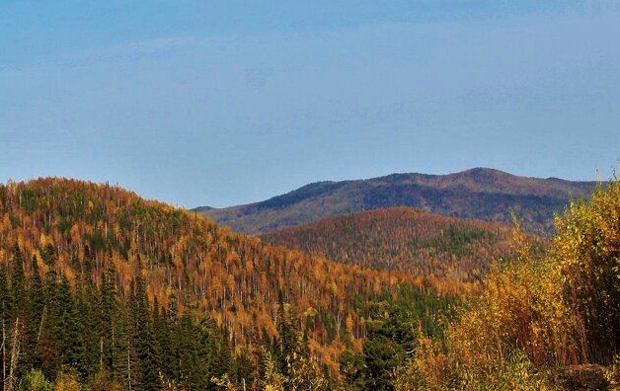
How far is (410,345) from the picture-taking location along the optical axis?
5219 cm

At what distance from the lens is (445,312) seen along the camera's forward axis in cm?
3305

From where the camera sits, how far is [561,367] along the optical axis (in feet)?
69.1

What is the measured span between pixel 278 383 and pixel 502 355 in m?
4.78

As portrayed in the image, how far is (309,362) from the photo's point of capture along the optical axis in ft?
54.4

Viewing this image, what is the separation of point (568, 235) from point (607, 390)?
24.6ft

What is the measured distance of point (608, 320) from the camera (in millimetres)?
23326

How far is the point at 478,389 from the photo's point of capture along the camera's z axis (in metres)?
13.1

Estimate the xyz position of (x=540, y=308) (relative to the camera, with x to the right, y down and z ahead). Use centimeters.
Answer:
(671, 334, 2512)

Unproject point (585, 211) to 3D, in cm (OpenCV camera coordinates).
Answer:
(807, 52, 2559)

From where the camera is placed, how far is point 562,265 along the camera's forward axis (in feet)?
80.0

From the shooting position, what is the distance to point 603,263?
77.6 feet

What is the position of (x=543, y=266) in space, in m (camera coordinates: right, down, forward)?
(7.24, 2.24, 26.88)

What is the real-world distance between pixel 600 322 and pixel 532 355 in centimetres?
251

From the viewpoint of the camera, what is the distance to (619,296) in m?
23.2
